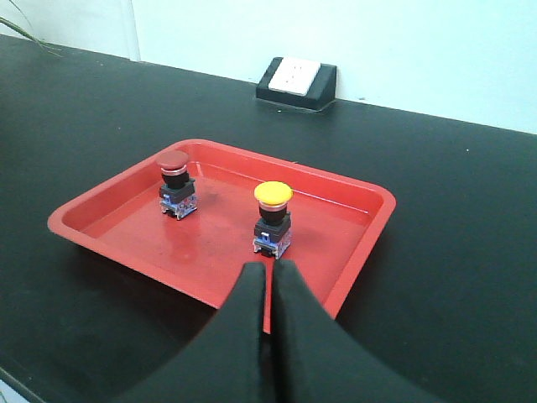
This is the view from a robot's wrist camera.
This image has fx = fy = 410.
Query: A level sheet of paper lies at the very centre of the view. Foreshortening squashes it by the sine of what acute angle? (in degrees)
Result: 34
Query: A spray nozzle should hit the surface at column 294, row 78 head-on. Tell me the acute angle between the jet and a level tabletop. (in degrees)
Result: 58
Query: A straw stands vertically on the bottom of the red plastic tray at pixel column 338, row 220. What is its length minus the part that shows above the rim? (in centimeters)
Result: 3.0
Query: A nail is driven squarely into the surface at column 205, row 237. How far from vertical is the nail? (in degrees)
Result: 1
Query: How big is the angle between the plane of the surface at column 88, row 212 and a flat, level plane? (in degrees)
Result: 74
